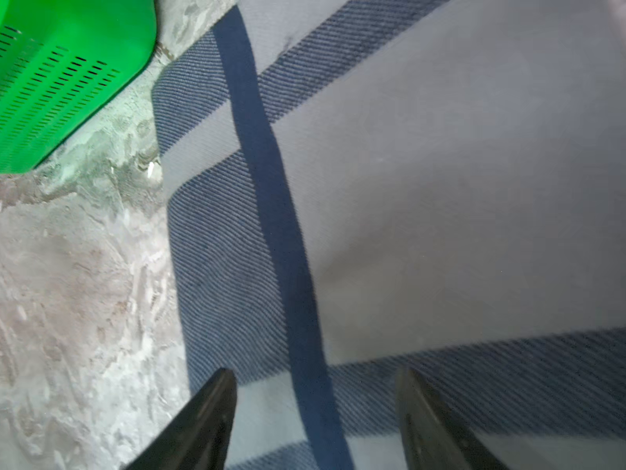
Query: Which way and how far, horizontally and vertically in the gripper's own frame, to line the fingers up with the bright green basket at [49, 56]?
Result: left: 20.0 cm, then up: 11.0 cm
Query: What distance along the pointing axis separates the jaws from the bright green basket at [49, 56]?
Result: approx. 16.2 cm
